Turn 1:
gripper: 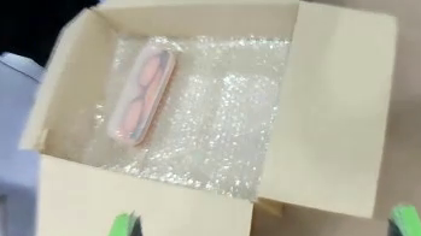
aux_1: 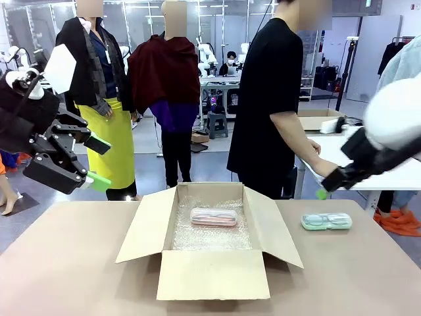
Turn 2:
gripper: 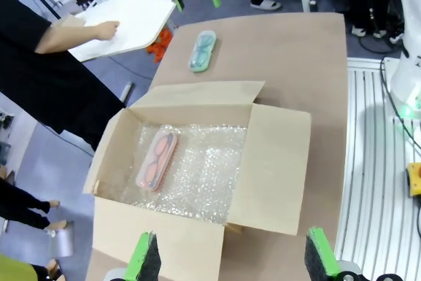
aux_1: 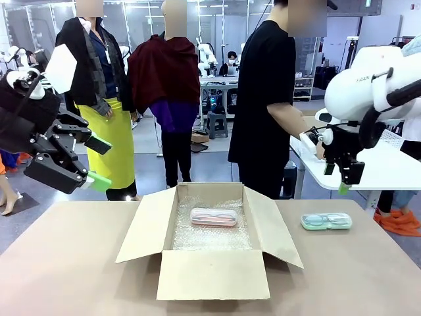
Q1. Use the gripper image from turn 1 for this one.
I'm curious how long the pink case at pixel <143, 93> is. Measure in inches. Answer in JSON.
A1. {"answer_in": 6.3}

